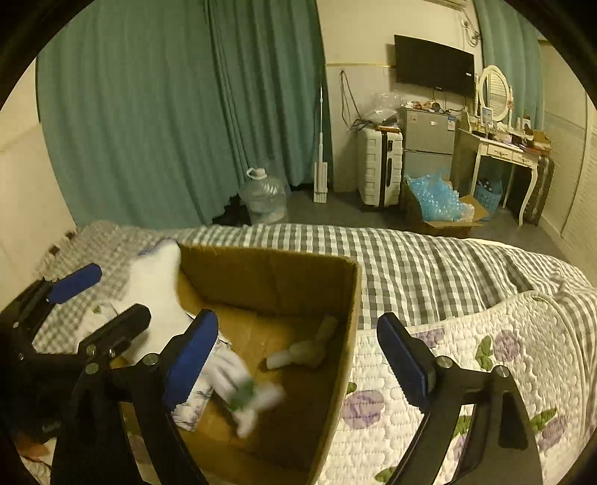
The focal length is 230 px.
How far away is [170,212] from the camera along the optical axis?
1230mm

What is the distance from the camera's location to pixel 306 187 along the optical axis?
2.12m

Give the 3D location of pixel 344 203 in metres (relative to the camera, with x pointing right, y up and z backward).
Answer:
(0.383, 0.387, -1.834)

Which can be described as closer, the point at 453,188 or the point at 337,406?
the point at 337,406

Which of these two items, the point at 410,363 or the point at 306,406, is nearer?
the point at 410,363

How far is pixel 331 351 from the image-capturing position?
22.6 centimetres

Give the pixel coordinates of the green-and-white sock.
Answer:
[246,396]

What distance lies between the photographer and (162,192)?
44.90 inches

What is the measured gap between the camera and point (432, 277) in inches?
11.48

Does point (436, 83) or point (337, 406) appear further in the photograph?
point (436, 83)

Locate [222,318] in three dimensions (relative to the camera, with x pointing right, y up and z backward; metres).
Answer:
(-0.098, -0.088, -0.278)

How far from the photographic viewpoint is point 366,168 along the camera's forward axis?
146.0 centimetres

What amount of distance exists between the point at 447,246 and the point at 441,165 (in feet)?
4.52

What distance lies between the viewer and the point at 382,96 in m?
1.37

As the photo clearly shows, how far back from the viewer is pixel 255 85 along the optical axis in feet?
5.10

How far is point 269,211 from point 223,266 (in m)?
1.30

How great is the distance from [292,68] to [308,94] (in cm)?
27.0

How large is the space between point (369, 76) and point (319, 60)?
0.42m
